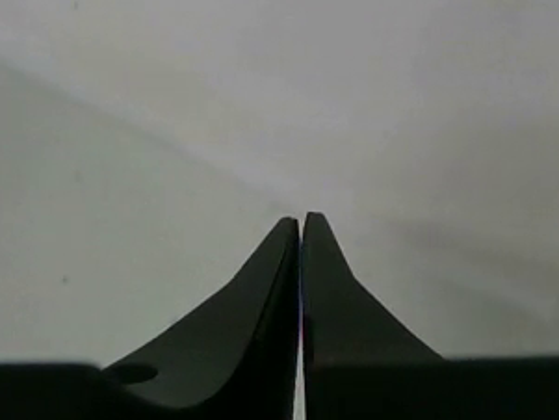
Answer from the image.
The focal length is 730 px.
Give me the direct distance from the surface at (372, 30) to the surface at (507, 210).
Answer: 6.8 cm
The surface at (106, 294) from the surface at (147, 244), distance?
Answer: 3.6 cm
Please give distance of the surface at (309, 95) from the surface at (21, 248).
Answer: 18.2 cm
